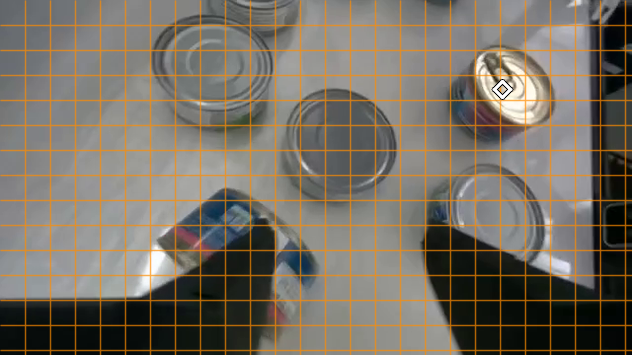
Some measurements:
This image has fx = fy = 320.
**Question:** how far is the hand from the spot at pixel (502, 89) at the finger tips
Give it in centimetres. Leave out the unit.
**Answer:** 24.6

